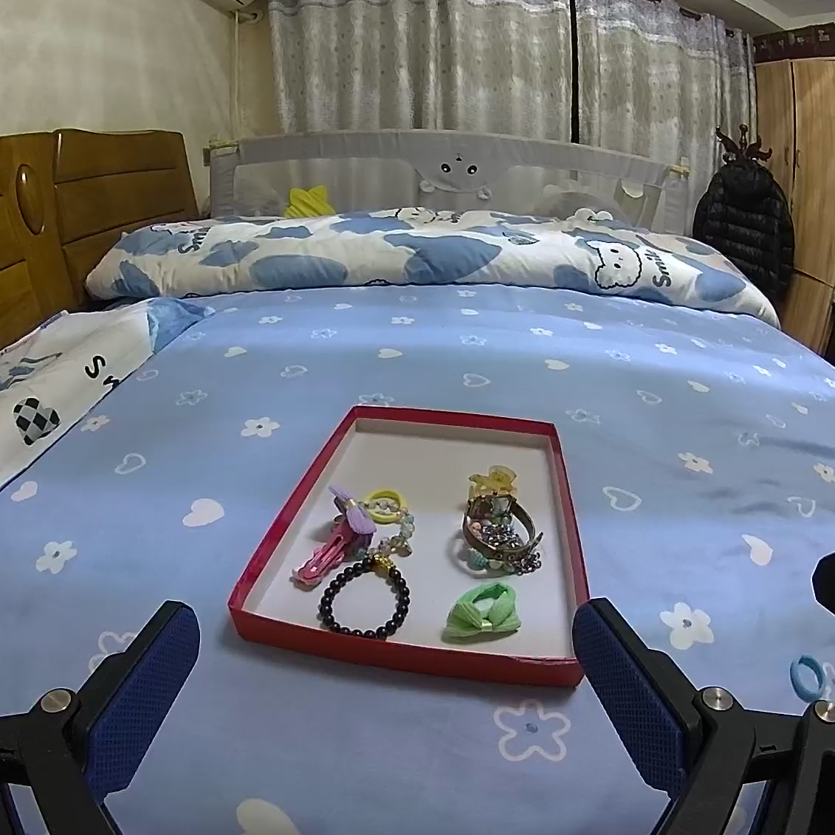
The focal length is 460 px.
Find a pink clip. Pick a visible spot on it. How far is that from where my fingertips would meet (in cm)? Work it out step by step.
Where the fingertips would meet: at (383, 593), depth ≈ 13.1 cm
Pink clip: at (351, 532), depth ≈ 32.7 cm
Forward = object depth − fingertip depth = 32.7 − 13.1 = 19.6 cm
Right of the fingertips ≈ -2.3 cm
Down from the fingertips ≈ 0.8 cm
Straight-line distance = √(forward² + right² + down²) = √(19.6² + (-2.3)² + 0.8²) = 19.8 cm
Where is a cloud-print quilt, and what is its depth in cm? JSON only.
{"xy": [409, 245], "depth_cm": 99.7}
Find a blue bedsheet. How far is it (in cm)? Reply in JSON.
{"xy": [298, 788], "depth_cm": 18.5}
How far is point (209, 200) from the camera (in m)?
1.49
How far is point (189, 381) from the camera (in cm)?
61.0
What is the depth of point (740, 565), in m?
0.29
